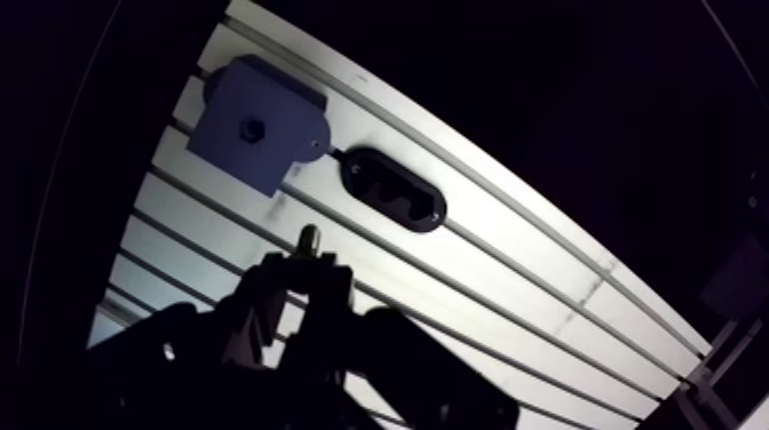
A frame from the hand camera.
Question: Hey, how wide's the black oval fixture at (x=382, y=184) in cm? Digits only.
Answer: 4.5

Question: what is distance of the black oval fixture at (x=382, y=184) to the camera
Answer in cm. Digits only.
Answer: 35.1

